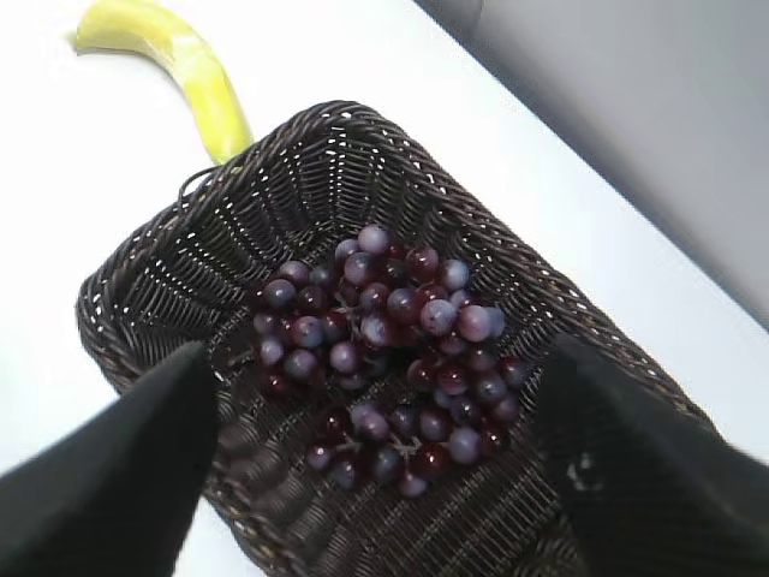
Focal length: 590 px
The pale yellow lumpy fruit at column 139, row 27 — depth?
Around 16.5 inches
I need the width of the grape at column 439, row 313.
Around 0.7 inches
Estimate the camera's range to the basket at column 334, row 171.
Around 13.9 inches
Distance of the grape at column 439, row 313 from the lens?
Around 11.6 inches
